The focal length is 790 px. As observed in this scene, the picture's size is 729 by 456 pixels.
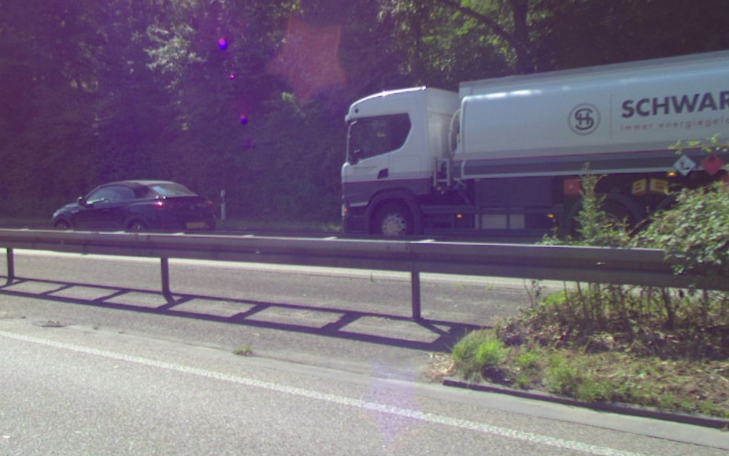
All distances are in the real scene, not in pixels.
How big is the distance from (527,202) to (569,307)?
7708 millimetres

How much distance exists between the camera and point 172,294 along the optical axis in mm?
10827

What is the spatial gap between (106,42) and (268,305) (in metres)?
29.1

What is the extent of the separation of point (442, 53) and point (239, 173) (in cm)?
892

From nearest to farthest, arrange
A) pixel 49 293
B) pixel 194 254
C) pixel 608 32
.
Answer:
pixel 194 254
pixel 49 293
pixel 608 32

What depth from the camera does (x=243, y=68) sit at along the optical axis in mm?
30683

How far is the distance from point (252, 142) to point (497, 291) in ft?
71.6

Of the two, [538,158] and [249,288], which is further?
[538,158]

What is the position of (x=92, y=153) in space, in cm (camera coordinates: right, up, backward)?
(-1259, 333, -3502)

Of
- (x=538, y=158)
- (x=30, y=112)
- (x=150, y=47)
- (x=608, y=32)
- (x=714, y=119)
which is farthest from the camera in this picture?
(x=30, y=112)

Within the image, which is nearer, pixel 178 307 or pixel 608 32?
pixel 178 307

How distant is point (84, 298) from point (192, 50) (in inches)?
937

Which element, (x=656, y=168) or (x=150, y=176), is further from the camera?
(x=150, y=176)

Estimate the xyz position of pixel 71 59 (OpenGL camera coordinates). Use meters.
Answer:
(-16.89, 9.42, -43.18)

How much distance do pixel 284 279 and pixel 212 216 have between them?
3674 mm

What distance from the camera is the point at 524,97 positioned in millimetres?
16360

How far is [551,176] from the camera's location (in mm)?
14300

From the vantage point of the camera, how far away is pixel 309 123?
28.6 meters

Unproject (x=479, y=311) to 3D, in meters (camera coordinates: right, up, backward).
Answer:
(1.21, -0.87, -8.76)

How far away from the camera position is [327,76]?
28.1m

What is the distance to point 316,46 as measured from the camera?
31795 millimetres

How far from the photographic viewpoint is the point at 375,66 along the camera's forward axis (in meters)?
28.3

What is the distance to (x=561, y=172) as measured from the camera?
46.6 feet
